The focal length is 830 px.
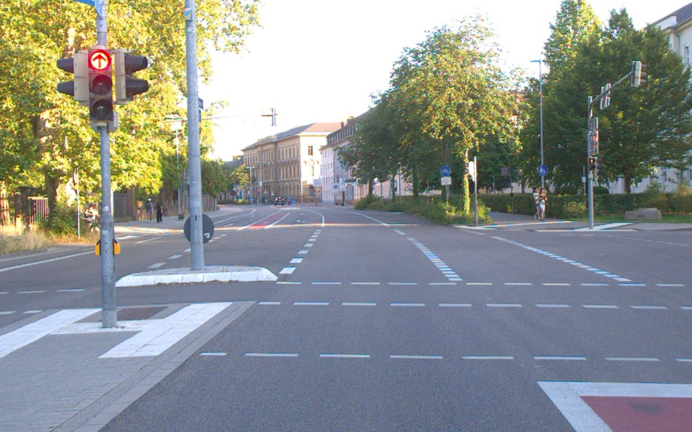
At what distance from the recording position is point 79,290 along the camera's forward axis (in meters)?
15.2

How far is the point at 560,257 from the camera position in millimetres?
20659

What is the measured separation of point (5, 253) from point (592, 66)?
31610 millimetres

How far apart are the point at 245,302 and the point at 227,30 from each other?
32.5 meters

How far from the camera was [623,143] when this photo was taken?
44.7 metres

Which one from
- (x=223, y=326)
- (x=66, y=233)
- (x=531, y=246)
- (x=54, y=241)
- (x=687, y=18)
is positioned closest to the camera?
(x=223, y=326)

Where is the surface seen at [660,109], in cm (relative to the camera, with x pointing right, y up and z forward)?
(1697, 548, 4402)

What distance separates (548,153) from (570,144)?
2.53 meters

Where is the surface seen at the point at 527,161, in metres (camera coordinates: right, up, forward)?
(12.41, 3.53, 56.30)

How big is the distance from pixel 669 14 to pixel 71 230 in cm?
4834

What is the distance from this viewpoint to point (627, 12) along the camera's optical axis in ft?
155

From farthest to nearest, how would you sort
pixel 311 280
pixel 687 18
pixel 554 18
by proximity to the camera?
pixel 687 18, pixel 554 18, pixel 311 280

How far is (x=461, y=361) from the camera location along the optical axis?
7.88 metres

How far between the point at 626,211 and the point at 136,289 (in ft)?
104

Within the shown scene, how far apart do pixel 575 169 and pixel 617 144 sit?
584cm

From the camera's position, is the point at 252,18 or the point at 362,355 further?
the point at 252,18

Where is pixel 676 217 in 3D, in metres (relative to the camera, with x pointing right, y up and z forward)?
(16.15, -0.06, 39.98)

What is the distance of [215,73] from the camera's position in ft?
130

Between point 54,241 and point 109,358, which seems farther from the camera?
point 54,241

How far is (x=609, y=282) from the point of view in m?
15.1

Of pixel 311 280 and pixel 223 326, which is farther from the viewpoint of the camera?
pixel 311 280

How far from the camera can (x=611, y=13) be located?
1862 inches

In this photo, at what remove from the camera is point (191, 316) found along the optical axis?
428 inches
